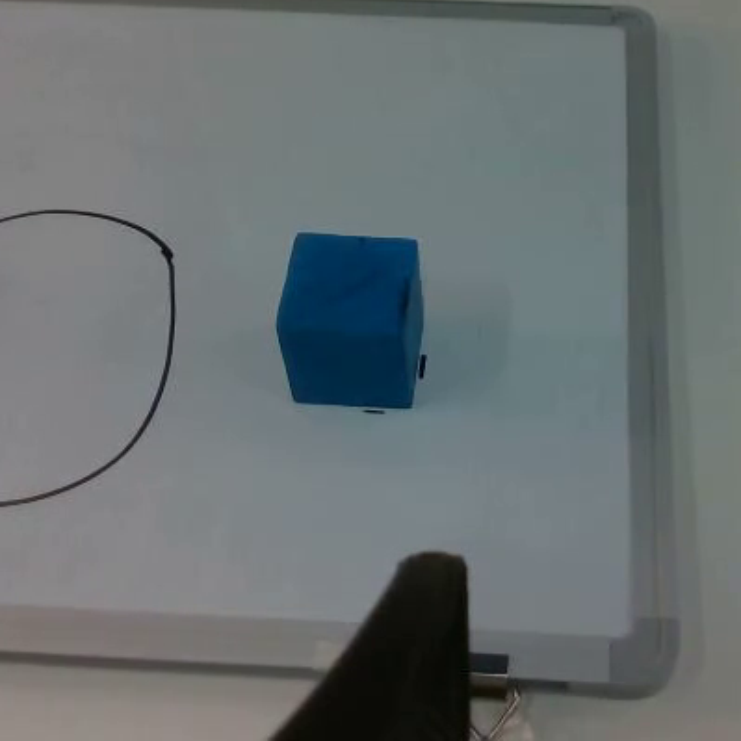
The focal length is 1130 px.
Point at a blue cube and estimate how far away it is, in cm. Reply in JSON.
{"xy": [355, 318], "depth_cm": 42.7}
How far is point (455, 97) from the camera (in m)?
0.591
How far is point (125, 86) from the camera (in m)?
0.594
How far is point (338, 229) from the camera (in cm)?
52.8
